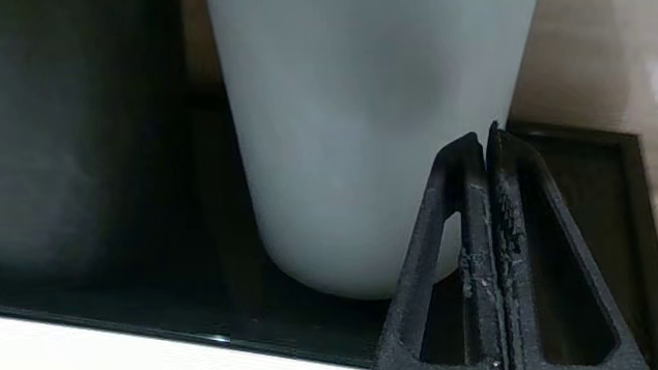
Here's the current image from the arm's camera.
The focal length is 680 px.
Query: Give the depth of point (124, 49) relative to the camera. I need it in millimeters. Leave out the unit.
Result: 144
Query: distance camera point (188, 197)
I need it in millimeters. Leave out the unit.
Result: 185
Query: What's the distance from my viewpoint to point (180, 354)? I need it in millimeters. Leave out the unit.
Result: 150
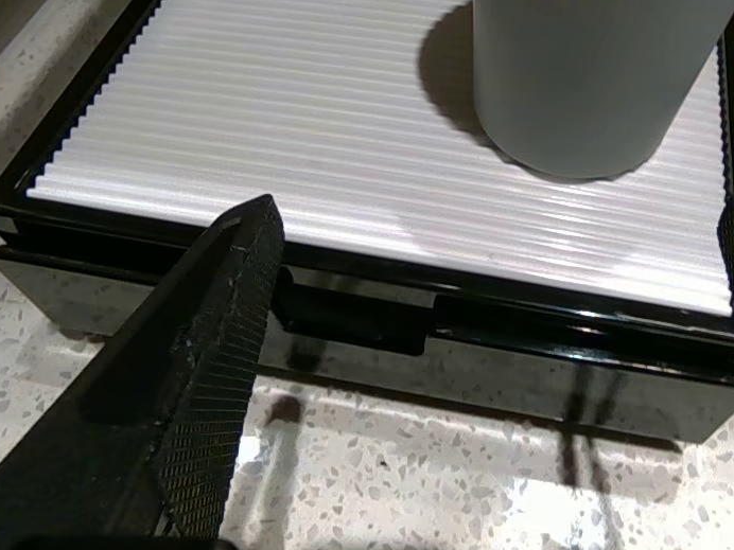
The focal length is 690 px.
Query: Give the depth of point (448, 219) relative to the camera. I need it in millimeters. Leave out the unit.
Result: 184
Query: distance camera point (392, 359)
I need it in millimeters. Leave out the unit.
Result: 196
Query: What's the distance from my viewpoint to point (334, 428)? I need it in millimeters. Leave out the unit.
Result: 225
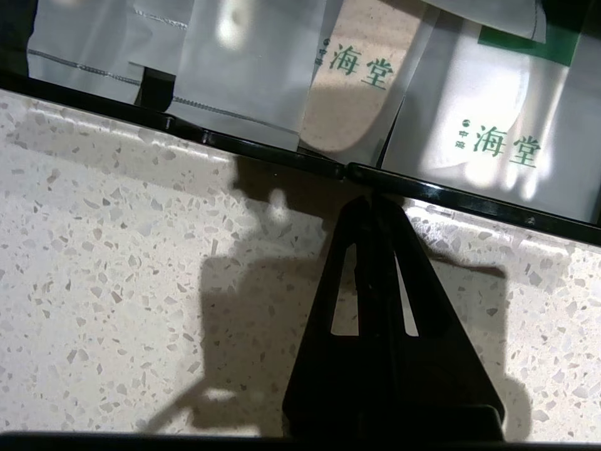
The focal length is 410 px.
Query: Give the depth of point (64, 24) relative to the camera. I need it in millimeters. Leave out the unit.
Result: 152
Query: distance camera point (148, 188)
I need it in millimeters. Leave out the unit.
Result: 160
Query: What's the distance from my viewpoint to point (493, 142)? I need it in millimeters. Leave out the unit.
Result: 130
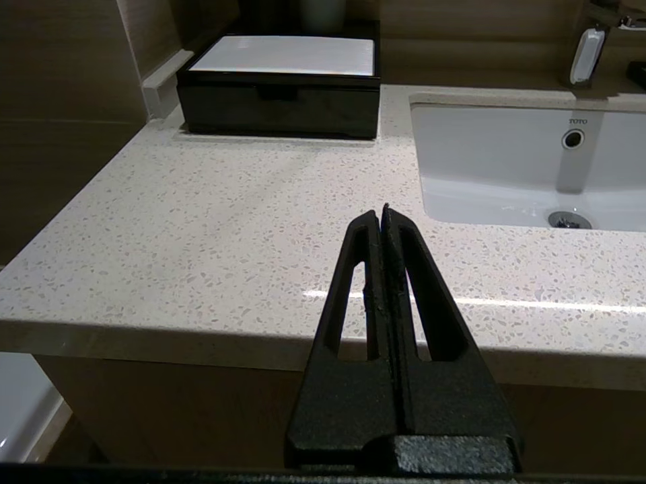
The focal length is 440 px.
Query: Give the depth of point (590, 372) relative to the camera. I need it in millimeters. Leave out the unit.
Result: 267
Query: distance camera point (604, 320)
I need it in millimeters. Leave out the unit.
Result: 274
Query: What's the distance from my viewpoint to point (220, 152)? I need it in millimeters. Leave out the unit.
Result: 463
